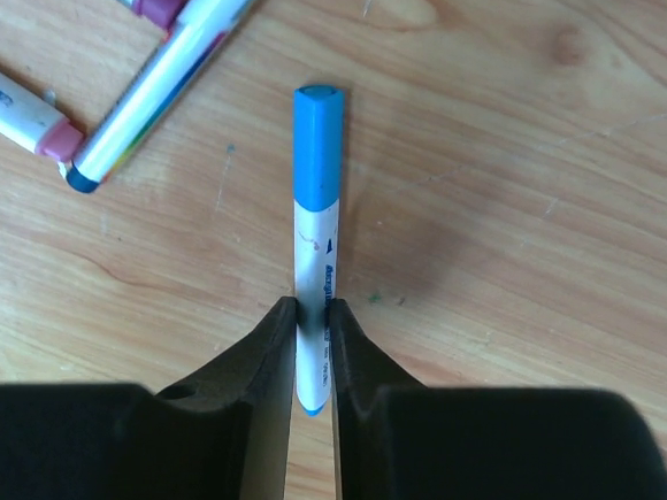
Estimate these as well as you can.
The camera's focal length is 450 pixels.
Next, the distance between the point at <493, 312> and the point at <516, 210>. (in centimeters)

around 3.9 centimeters

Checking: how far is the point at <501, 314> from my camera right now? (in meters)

around 0.150 meters

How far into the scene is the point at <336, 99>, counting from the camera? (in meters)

around 0.107 meters

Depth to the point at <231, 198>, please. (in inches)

around 5.3 inches

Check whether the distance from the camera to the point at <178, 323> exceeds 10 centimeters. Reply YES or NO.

YES

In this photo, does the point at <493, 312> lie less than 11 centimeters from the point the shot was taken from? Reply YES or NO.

NO

